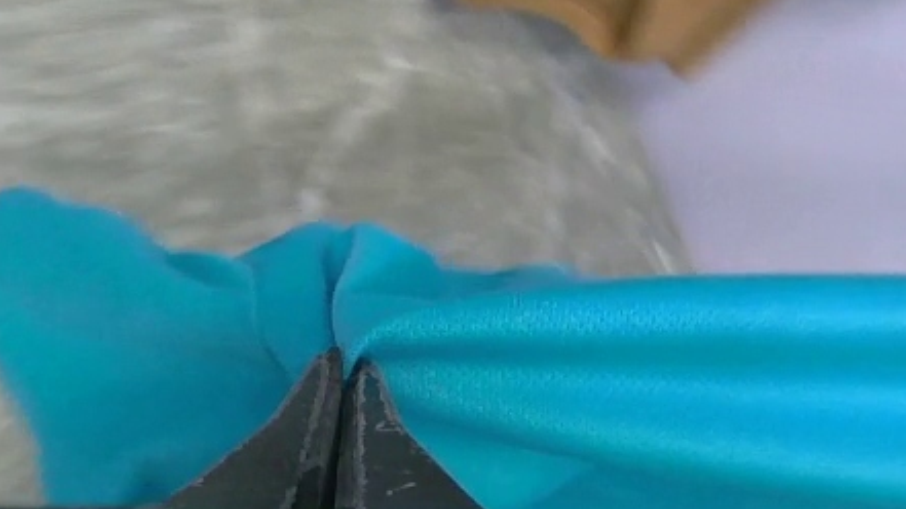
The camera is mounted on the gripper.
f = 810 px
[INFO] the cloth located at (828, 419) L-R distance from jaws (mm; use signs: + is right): 97
